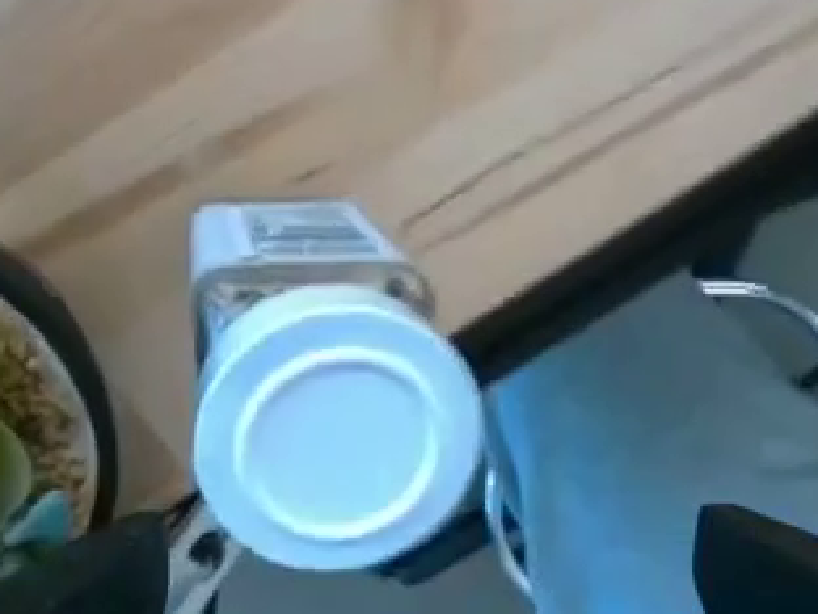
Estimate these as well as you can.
<question>Would a ruler show the white round lid at pixel (339, 413) as wider than 3 cm?
(A) Yes (B) No</question>
<answer>(A)</answer>
<question>What depth would a depth sensor at the camera report for the white round lid at pixel (339, 413)?
(A) 12.6 cm (B) 21.3 cm</question>
<answer>(A)</answer>
